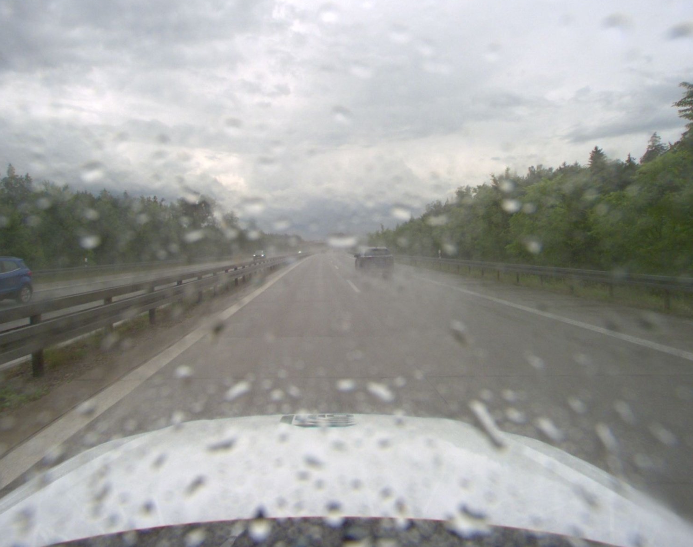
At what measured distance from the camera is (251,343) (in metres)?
7.14

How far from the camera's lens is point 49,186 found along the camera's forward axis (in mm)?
30285

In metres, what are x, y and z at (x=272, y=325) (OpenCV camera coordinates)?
(-1.51, 0.99, 8.82)

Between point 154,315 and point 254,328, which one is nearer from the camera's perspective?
point 254,328

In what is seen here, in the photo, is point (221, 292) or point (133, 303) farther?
point (221, 292)

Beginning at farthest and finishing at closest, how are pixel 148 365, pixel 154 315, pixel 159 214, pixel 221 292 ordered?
pixel 159 214
pixel 221 292
pixel 154 315
pixel 148 365

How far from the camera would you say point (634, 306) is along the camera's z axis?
11684 millimetres

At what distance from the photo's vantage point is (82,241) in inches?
1350

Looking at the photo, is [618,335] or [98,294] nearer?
[98,294]

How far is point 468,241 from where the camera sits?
1322 inches

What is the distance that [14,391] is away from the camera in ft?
15.7

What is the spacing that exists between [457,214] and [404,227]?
1535 cm

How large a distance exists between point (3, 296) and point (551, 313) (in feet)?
52.3

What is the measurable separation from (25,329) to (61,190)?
105 feet

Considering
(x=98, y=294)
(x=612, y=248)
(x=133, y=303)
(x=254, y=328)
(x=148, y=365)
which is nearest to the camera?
(x=148, y=365)

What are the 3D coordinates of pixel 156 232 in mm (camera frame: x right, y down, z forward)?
(-23136, -4895, 52374)

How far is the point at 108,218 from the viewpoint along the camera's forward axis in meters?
38.2

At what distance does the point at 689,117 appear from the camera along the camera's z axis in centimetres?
1375

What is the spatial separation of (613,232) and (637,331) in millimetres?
12038

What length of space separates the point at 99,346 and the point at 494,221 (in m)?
25.9

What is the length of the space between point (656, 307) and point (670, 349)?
4.89 metres

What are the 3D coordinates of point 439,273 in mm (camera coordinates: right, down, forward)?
(6164, -102, 31470)

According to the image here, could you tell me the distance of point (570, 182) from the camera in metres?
21.2
